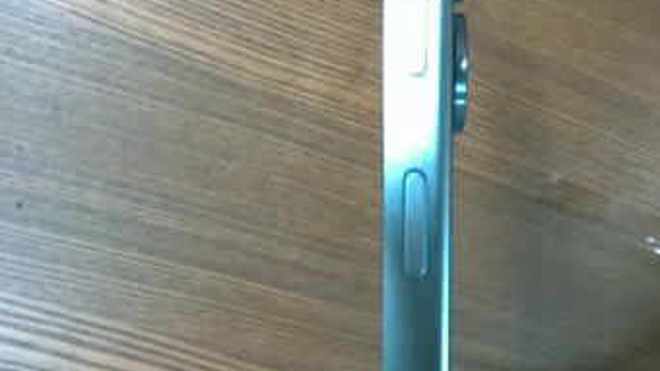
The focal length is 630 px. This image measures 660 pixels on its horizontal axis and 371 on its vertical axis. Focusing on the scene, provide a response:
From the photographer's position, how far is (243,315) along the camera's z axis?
295mm

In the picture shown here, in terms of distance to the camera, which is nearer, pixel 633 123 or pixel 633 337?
pixel 633 123

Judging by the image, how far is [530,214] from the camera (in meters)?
0.29

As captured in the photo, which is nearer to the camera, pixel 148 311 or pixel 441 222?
pixel 441 222

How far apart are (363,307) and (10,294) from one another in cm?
15.2

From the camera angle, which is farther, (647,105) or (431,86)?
(647,105)

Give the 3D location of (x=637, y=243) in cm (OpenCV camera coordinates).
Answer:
(15.5, 2.9, 29.9)

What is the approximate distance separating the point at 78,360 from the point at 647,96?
0.29 meters

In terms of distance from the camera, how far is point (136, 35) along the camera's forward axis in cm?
27.1

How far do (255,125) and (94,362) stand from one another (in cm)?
12.9

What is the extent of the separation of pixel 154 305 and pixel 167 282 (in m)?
0.01

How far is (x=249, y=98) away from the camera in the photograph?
0.28 meters

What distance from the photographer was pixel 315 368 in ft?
0.99

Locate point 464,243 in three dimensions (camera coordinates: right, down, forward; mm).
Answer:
(64, 28, 294)

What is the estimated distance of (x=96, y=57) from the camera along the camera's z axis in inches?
10.70

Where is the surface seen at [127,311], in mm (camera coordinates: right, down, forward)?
(-88, 56, 292)

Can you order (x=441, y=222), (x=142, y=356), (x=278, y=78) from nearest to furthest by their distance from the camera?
(x=441, y=222) < (x=278, y=78) < (x=142, y=356)

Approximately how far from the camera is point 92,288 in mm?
289

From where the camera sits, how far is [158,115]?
0.28m

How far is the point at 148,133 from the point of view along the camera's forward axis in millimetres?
278

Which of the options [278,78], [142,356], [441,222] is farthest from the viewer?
[142,356]

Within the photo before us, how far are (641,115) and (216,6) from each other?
201mm

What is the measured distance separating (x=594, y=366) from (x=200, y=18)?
9.96 inches
